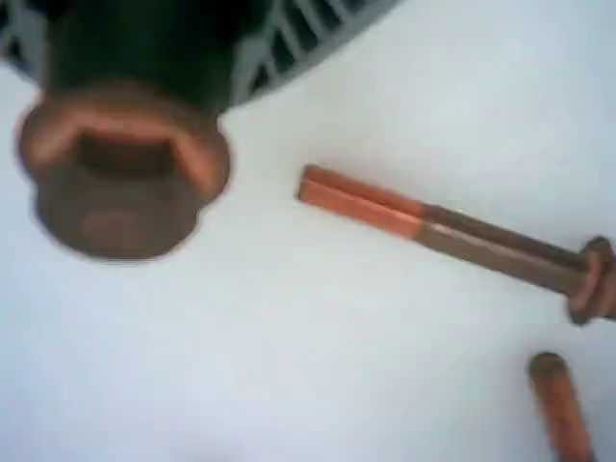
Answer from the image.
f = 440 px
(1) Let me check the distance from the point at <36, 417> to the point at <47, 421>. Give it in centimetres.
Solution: Around 0.5cm.
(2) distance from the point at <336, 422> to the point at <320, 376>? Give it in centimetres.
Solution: Around 2.0cm.
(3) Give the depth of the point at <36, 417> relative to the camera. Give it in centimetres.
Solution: Around 18.0cm.
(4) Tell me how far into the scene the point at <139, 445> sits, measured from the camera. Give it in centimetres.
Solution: Around 18.4cm.
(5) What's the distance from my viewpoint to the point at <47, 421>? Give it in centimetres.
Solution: Around 18.0cm.
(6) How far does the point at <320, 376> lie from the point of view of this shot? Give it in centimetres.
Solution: Around 20.5cm.
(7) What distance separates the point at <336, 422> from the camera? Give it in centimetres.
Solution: Around 19.9cm.
